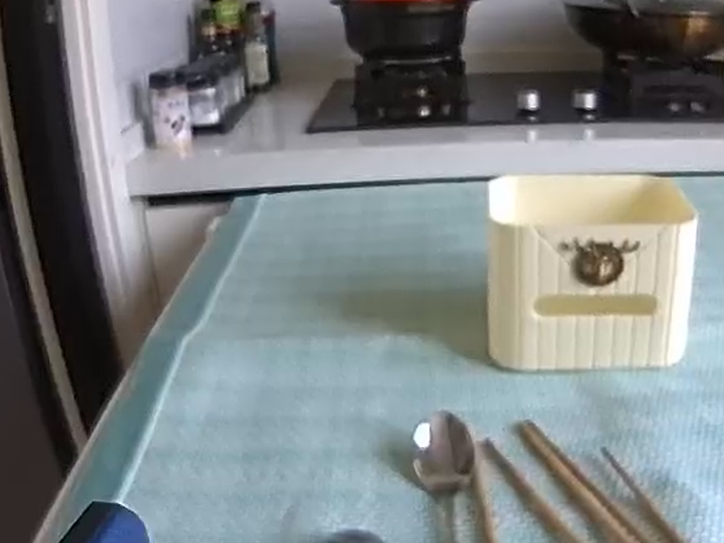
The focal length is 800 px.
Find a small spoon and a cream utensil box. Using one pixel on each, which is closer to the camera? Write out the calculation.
Small spoon: pixel (345, 539), depth ≈ 46.2 cm
Cream utensil box: pixel (591, 259), depth ≈ 59.4 cm
Comparison: 46.2 < 59.4
Closer to the camera: small spoon
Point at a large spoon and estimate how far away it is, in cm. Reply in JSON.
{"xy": [446, 458], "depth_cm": 51.5}
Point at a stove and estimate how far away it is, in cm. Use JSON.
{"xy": [633, 90], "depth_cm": 127.1}
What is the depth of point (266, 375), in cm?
63.7
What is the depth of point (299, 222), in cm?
95.9
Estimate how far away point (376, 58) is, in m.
1.26
